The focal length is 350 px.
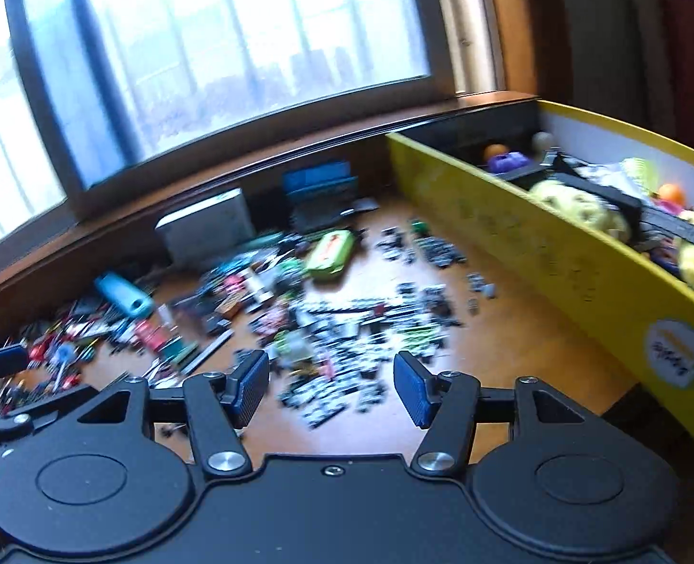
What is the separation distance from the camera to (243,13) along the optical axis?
1.447ft

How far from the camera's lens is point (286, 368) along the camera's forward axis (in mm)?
293

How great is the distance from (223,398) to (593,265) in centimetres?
24.7

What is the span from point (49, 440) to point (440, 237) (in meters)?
0.399

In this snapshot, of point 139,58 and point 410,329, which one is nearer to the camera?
point 410,329

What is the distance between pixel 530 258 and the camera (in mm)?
286

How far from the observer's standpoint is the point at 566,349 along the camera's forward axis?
0.243 meters

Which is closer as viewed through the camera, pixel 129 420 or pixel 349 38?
pixel 129 420

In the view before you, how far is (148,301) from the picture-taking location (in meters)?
0.401

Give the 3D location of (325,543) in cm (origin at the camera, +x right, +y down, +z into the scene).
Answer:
(-0.2, 3.4, 3.7)

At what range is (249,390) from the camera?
0.315ft

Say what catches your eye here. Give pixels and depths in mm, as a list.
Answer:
- bench [527, 334]: 266 mm
- yellow bin [551, 256]: 256 mm
- green case [331, 254]: 389 mm

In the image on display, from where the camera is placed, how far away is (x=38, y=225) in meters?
0.500

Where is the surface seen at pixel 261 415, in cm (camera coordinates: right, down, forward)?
(-6.6, 10.6, 26.0)

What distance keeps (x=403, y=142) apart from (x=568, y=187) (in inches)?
8.56

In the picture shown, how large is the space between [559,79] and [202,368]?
2.434ft

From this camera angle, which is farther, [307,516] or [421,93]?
[421,93]

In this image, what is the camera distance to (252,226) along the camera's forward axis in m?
0.474
